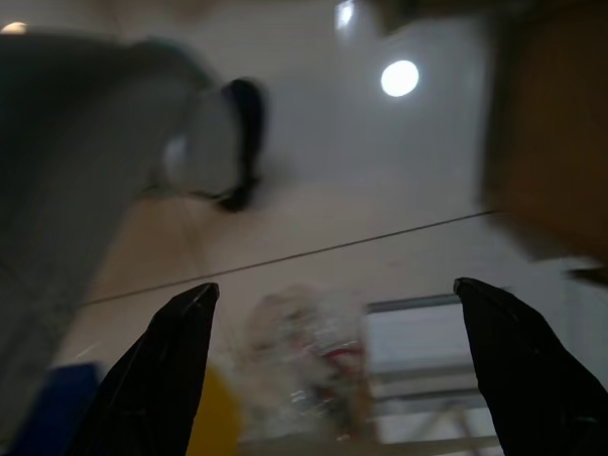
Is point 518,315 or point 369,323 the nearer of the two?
point 518,315

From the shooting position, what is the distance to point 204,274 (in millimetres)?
657

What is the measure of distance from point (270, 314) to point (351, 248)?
165 millimetres

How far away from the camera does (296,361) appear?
0.66m

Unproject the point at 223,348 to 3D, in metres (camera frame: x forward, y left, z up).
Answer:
(0.681, 0.134, -0.200)

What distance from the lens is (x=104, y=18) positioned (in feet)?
1.82

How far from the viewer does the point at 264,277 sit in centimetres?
63.4

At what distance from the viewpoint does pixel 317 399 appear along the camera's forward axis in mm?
677

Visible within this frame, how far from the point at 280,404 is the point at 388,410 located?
17.8 centimetres

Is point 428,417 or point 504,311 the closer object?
point 504,311

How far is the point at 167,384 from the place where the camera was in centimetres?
7.7

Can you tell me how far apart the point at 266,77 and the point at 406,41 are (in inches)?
7.55

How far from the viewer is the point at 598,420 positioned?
0.07m

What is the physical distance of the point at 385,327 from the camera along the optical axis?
2.121ft

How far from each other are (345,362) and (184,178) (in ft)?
1.59

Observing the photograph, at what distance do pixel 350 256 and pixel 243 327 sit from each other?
0.21 meters

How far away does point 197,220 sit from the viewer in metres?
0.63

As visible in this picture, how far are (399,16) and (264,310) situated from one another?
1.512ft

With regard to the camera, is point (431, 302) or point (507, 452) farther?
point (431, 302)

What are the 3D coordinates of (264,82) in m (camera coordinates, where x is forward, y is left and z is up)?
(0.555, 0.053, 0.199)

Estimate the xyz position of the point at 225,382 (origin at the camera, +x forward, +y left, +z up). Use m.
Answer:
(0.701, 0.134, -0.265)
